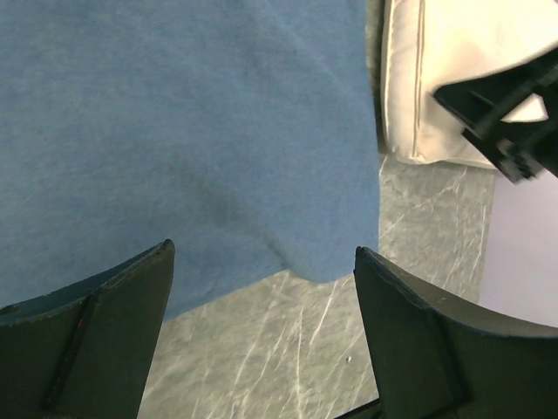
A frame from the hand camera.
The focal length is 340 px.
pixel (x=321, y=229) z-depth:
372mm
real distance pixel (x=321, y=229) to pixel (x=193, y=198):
155mm
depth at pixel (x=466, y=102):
311mm
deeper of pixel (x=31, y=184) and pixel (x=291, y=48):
pixel (x=291, y=48)
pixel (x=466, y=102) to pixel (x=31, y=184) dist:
351mm
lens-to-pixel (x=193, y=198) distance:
272mm
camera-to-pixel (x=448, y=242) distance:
580mm
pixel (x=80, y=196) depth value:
222mm
